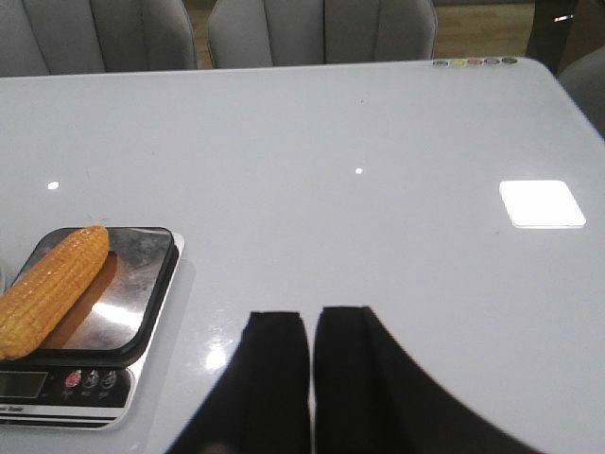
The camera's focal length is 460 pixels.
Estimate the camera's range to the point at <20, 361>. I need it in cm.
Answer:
38.3 cm
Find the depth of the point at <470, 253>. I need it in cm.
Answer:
46.4 cm
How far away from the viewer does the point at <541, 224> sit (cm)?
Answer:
48.7 cm
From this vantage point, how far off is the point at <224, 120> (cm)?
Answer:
69.5 cm
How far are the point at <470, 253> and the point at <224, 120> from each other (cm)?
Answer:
40.6 cm
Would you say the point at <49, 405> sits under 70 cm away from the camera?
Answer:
yes
